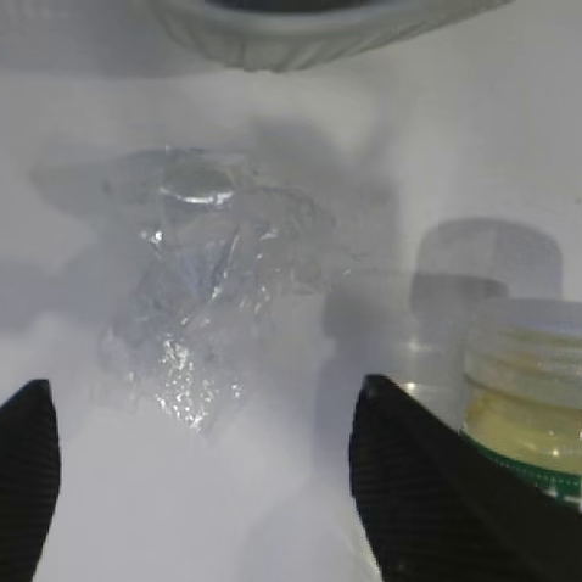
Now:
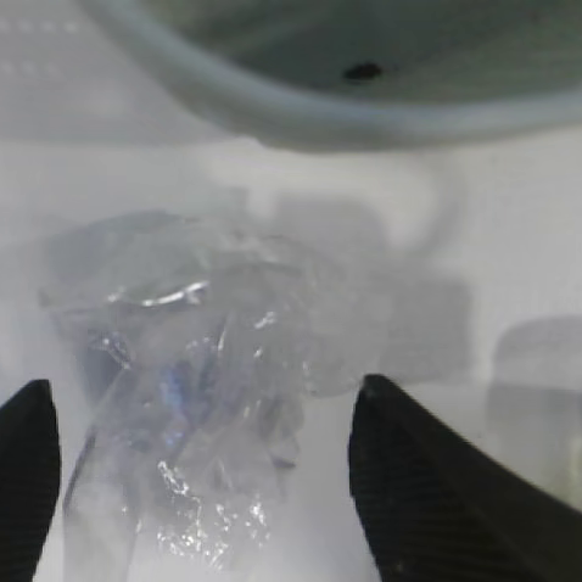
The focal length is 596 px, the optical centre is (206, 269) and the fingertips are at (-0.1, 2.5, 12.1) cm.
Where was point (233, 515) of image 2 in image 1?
[215, 390]
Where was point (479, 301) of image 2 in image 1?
[406, 204]
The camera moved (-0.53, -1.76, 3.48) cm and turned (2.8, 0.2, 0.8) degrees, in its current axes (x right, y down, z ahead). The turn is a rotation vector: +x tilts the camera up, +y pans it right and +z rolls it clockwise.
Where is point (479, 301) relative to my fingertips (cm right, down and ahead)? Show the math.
Same point in image 1: (406, 204)
Lens distortion: small
With the camera's turn undone = (406, 204) rotated by (-2.8, -0.2, -0.8) degrees = (402, 231)
Shift in x = 402 - 479 = -77 px
Pixels from centre = 402 - 206 = 196 px
Depth = (focal length × move right - pixels from centre × move ahead) / shift = (596 × (-0.53) - 196 × 3.48) / (-77) = (-315.88 - 682.08) / (-77) = -997.96 / (-77) = 13.0 cm
Right of the camera = (x - centre x) × depth / focal length = (479 - 206) × 13.0 / 596 = 6.0 cm
Down from the camera = (y - centre y) × depth / focal length = (301 - 269) × 13.0 / 596 = 0.7 cm
From the fingertips = (right, down, depth) - fingertips = (6.0, 0.7, 13.0) - (-0.1, 2.5, 12.1) = (6.1, -1.8, 0.9) cm
Between the fingers? no
